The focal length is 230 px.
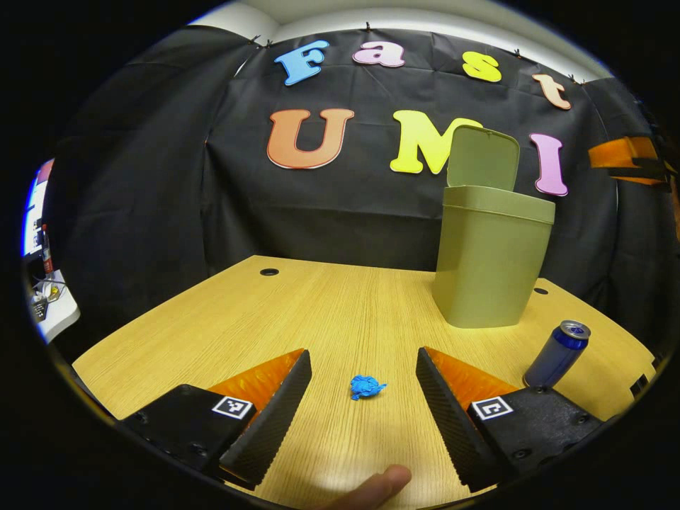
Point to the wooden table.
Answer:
(315,312)

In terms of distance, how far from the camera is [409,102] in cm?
61.7

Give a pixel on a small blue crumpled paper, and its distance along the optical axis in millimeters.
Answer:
(366, 387), 204 millimeters

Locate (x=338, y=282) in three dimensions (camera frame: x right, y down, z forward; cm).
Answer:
(-0.5, 7.5, 54.5)

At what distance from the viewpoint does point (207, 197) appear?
27.96 inches

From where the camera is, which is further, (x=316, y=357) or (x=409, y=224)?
(x=409, y=224)

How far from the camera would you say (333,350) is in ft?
0.97

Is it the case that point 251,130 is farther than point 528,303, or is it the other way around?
point 251,130

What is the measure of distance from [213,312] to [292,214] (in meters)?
0.44

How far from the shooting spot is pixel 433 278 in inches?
22.92

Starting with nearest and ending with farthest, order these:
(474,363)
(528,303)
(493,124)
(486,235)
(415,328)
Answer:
(474,363) < (486,235) < (415,328) < (528,303) < (493,124)

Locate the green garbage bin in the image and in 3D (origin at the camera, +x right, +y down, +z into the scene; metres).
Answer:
(488,261), at (0.229, 0.011, 0.297)

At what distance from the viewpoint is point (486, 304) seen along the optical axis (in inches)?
12.44

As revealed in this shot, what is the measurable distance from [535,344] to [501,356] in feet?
0.30

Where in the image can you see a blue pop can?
[556, 355]

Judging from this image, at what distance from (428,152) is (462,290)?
22.12 inches

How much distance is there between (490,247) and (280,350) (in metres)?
0.36

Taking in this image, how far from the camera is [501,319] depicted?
0.32 metres

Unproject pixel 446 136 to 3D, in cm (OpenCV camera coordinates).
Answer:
(35.4, -47.7, 62.5)

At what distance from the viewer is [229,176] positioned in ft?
2.28

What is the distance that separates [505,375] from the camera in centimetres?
20.3
